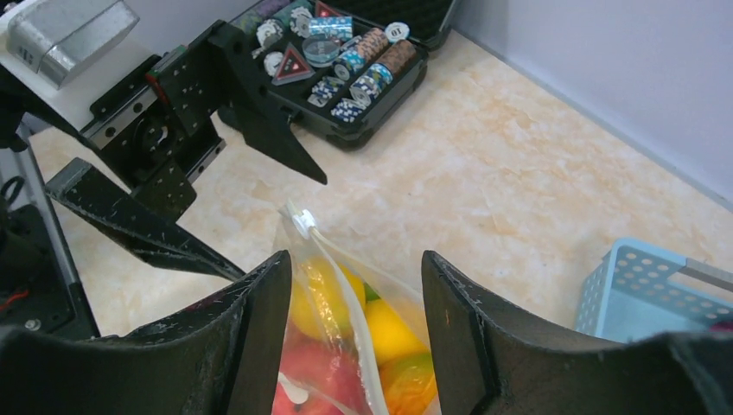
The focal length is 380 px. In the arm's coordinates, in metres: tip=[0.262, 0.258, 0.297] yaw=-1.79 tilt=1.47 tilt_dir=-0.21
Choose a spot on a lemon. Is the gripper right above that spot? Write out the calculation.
Lemon: pixel (395, 341)
Where the gripper would land: (364, 385)
Gap right in the picture ≈ 0.028 m
Gap up in the picture ≈ 0.018 m
Picture right, in the arm's axes = (cos(yaw), sin(yaw)) = (cos(-1.79), sin(-1.79)) = (-0.217, -0.976)
Picture up, in the arm's axes = (-sin(yaw), cos(yaw)) = (0.976, -0.217)
Move = gap right × picture right + gap up × picture up = 0.028 × (-0.217, -0.976) + 0.018 × (0.976, -0.217) = (0.011, -0.031) m
Goal = tip + move = (0.262, 0.258) + (0.011, -0.031) = (0.273, 0.227) m
Distance to move = √(0.011² + (-0.031)²) = 0.033 m
Lined up (within 0.02 m)? 0.033 ≥ 0.02, so no
